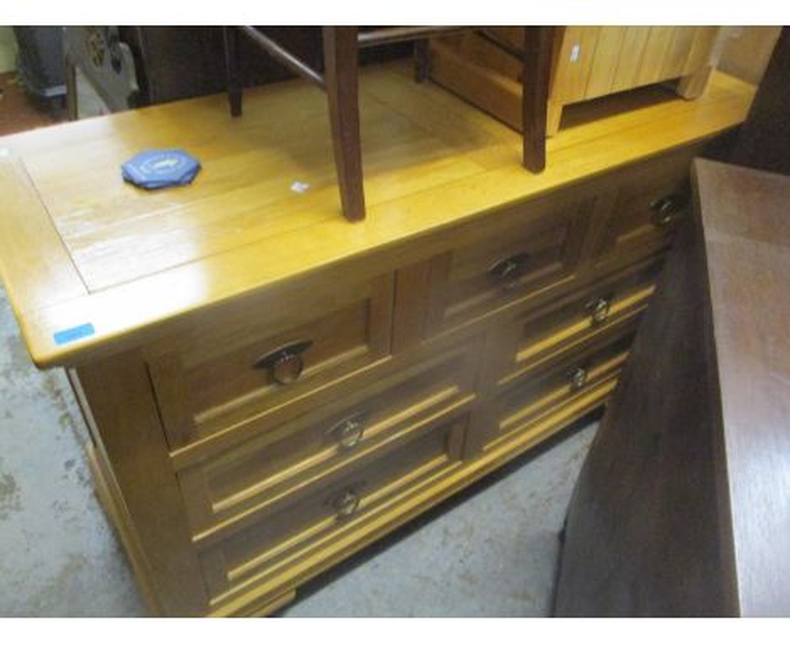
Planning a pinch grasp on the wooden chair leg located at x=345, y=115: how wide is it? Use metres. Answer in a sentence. From the image, the width of the wooden chair leg located at x=345, y=115 is estimated at 0.04 meters.
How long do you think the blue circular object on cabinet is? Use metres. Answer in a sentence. Lengthwise, the blue circular object on cabinet comes in at around 0.11 meters.
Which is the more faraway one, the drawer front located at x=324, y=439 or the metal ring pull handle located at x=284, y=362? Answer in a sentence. Of the drawer front located at x=324, y=439 and the metal ring pull handle located at x=284, y=362, the one with the larger depth is the drawer front.
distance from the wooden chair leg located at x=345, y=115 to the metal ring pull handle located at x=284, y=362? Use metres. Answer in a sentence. The distance separating the wooden chair leg located at x=345, y=115 and the metal ring pull handle located at x=284, y=362 is roughly 0.34 meters.
